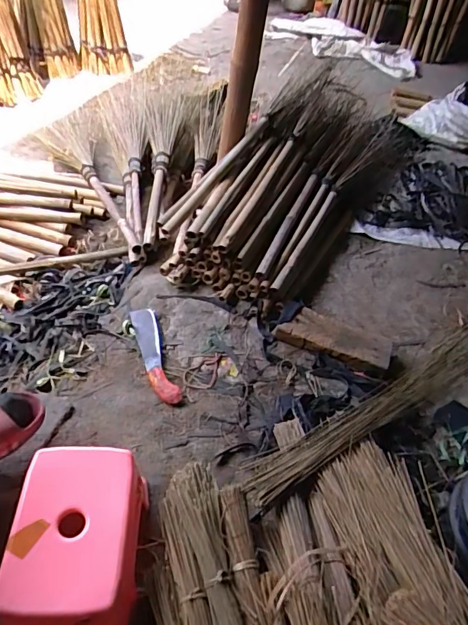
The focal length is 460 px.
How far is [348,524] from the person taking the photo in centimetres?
79.7

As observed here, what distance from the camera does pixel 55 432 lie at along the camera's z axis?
97.3 centimetres

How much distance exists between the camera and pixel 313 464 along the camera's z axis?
894mm

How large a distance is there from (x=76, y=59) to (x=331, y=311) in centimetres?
185.1

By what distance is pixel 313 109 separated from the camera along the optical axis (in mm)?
1697

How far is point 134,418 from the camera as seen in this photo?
1.022 meters

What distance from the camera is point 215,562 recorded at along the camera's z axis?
2.384 feet

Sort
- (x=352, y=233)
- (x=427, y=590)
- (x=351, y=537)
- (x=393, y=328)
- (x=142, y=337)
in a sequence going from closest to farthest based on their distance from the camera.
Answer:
(x=427, y=590), (x=351, y=537), (x=142, y=337), (x=393, y=328), (x=352, y=233)

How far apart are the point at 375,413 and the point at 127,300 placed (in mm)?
727

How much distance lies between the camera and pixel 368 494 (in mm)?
845

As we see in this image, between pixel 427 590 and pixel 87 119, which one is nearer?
pixel 427 590

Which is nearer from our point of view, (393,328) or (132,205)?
(393,328)

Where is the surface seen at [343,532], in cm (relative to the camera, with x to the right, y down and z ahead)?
(18.8, 37.8, 78.9)

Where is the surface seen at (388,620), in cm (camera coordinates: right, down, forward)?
(21.1, 42.1, 62.6)

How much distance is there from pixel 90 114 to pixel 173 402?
1.571 m

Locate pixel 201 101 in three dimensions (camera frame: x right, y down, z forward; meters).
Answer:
(-0.150, -0.982, 2.131)

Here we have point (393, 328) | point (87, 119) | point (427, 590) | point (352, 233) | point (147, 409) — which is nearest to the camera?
point (427, 590)

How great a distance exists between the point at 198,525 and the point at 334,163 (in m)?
1.299

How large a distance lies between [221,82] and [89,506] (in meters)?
2.023

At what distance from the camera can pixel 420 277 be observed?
1.450 metres

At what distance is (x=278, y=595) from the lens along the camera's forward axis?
25.90 inches

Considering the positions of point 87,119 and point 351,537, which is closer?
point 351,537

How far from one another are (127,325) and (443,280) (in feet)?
3.249
